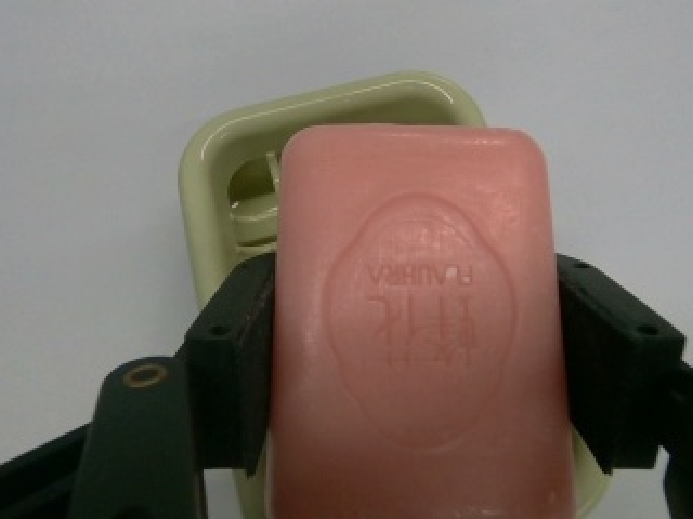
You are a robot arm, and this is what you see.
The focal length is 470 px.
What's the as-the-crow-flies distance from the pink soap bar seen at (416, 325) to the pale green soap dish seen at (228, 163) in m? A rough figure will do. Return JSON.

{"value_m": 0.08}

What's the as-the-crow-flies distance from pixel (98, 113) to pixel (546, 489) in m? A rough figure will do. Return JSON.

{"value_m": 0.17}

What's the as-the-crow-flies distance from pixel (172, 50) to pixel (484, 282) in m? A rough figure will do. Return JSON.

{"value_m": 0.15}

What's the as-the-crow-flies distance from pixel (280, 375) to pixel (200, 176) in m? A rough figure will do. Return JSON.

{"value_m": 0.07}

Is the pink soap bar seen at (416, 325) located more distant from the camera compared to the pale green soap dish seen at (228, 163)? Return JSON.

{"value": false}

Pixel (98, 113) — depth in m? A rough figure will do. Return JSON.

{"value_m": 0.17}

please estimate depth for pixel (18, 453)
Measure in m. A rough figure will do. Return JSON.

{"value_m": 0.13}

